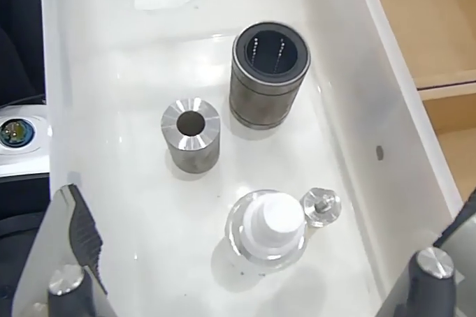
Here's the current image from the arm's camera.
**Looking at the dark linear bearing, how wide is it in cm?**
4.7

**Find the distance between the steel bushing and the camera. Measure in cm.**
23.1

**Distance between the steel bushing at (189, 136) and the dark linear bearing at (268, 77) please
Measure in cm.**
6.8

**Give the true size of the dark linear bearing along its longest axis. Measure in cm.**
7.9

